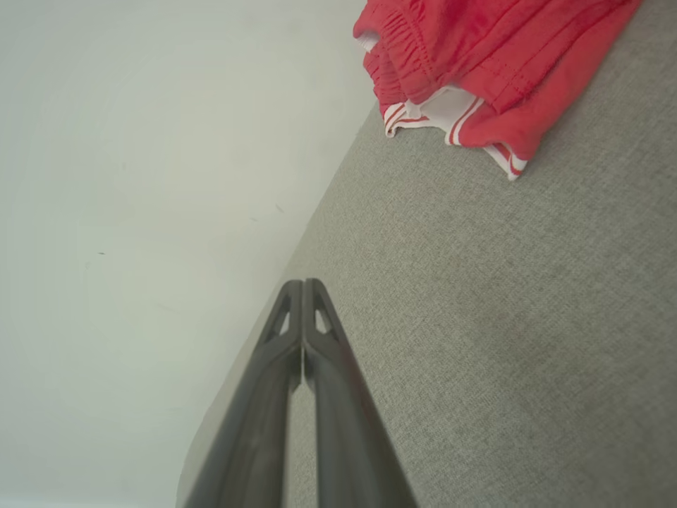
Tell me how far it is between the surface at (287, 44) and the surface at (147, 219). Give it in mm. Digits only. 334
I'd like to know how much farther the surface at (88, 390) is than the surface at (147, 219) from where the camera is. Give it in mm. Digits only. 134
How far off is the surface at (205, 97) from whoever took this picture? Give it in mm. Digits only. 481
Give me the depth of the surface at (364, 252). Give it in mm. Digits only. 291
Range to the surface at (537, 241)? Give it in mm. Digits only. 162
